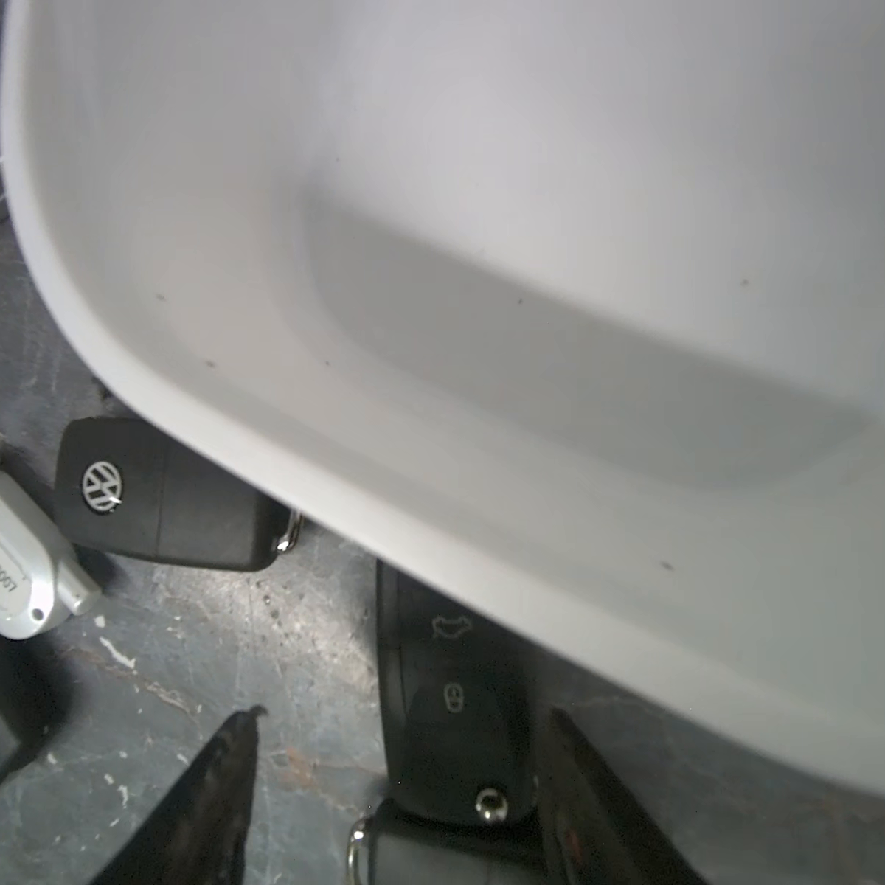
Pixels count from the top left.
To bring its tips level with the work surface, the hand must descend 1.1 in.
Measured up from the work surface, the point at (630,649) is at 2.4 in.
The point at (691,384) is 0.0 in above the work surface.
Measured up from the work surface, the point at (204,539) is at 0.6 in.
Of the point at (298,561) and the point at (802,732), the point at (802,732) is higher.
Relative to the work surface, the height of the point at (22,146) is 2.5 in.
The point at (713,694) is 2.5 in above the work surface.
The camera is 4.7 in above the work surface.
